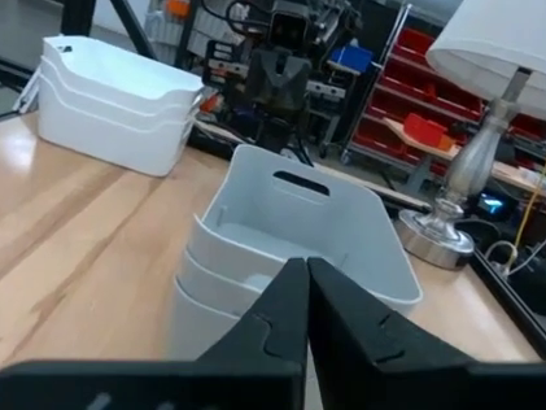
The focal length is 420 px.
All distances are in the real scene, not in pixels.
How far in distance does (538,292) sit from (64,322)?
3.191 m

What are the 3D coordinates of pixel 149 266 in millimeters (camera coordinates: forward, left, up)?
(372, 111, -55)

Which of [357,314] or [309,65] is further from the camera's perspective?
[309,65]

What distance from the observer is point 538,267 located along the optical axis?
117.55 inches

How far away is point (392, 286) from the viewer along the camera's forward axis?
10.74 inches

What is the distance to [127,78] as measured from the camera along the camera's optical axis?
1.964 ft

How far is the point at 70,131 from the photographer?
1.693 feet

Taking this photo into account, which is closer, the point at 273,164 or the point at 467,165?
the point at 273,164

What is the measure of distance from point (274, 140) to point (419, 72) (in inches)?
167.96

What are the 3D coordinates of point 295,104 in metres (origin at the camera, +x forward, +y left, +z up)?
(0.510, -0.026, 0.122)

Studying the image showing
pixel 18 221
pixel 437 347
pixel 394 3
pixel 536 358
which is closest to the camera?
pixel 437 347

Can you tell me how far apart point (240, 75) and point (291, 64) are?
0.068 m

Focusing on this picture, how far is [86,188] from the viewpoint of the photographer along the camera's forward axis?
1.491ft

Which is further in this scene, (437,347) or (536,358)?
(536,358)

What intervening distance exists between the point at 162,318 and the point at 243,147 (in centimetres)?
15.7

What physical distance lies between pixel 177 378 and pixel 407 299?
22.6 cm

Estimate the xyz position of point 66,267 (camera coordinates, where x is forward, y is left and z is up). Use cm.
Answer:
(33.2, 16.6, -5.1)

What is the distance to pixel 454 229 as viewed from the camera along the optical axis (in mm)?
645

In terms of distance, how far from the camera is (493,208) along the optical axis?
3486mm

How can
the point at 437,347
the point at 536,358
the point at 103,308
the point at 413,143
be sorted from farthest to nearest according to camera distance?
the point at 413,143 → the point at 536,358 → the point at 103,308 → the point at 437,347

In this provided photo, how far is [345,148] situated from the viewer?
4555 mm

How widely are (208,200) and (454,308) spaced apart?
0.334m

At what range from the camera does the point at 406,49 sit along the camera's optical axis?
4365 millimetres
